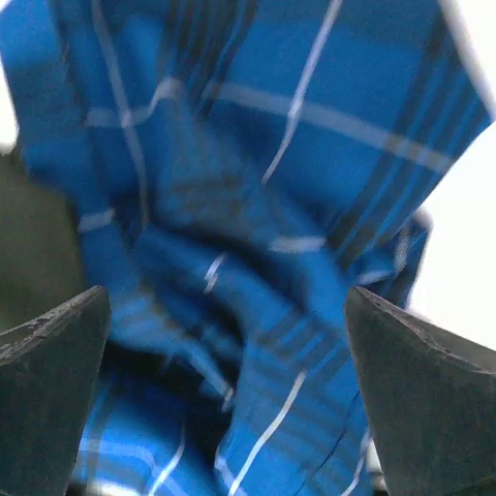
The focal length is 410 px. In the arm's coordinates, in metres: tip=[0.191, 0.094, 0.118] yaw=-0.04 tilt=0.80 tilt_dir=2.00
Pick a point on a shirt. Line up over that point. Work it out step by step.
Shirt: pixel (258, 155)
Where the gripper would land: (268, 264)
Error right in the image ≈ -0.012 m
Error up in the image ≈ 0.052 m
Image right, in the arm's axes = (cos(yaw), sin(yaw)) = (cos(-0.04), sin(-0.04)) = (0.999, -0.040)
Image up, in the arm's axes = (-sin(yaw), cos(yaw)) = (0.040, 0.999)
Move = error right * image right + error up * image up = -0.012 * (0.999, -0.040) + 0.052 * (0.040, 0.999) = (-0.010, 0.052) m
New position = tip + move = (0.191, 0.094) + (-0.010, 0.052) = (0.181, 0.146) m
Length of the move = sqrt((-0.010)^2 + 0.052^2) = 0.053 m
Lined up before moving (within 0.02 m)? 0.053 >= 0.02, so no
